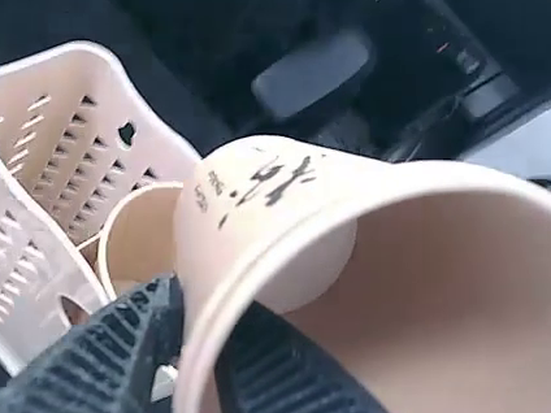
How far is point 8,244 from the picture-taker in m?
0.253

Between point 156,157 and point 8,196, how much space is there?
0.281 feet

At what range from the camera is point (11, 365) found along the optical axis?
31.3cm

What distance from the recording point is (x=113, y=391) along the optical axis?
9.2cm

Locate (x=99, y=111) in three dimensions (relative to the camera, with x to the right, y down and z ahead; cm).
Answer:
(-9.3, -5.1, 30.5)

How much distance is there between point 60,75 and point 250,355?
223 millimetres

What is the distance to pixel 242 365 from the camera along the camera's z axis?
0.101m

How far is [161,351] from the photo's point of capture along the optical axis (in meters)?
0.113

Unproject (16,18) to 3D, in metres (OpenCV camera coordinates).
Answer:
(-0.188, -0.137, 0.415)

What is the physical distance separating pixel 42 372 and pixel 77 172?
267mm

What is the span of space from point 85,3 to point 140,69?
2.91 inches

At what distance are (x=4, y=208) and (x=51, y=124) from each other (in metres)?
0.087

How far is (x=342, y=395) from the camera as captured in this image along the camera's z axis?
0.310ft

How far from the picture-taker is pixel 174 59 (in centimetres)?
53.5

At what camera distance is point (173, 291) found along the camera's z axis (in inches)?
4.82

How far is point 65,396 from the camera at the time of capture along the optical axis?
90 millimetres

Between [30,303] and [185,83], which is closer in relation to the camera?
[30,303]

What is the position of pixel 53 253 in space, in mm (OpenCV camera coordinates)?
(-88, 19, 230)

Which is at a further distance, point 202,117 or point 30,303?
point 202,117

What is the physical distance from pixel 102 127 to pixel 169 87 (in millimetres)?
218
